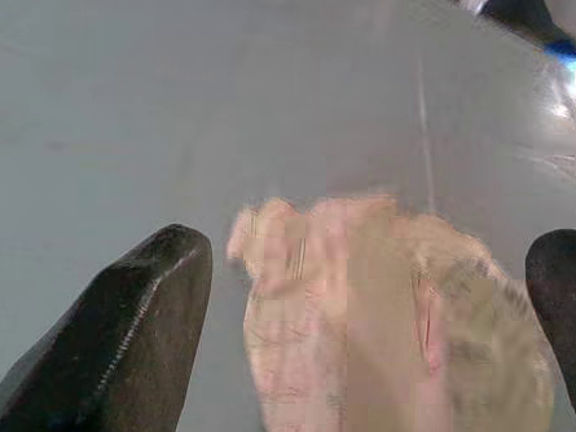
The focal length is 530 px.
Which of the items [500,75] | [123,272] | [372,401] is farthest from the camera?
[500,75]

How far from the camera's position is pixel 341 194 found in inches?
8.32

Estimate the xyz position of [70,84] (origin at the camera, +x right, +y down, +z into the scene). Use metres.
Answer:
(-0.089, -0.054, 0.222)

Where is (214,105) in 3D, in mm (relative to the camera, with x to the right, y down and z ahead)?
(-33, -49, 237)

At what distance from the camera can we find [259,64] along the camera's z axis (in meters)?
0.276

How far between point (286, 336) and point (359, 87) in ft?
0.590

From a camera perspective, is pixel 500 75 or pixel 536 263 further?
pixel 500 75

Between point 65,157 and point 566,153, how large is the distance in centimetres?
26.1

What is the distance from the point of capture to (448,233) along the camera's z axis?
0.604 feet

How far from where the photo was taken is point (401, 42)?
351 millimetres

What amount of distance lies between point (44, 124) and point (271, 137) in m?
0.087

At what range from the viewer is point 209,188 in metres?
0.196

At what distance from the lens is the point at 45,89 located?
0.216 m

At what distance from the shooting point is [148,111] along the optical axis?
221mm

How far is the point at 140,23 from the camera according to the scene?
276mm

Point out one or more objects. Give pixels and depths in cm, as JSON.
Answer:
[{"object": "crumpled beige tissue", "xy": [386, 347], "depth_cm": 13.9}]

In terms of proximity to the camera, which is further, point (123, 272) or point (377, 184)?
point (377, 184)

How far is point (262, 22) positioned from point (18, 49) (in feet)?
0.449
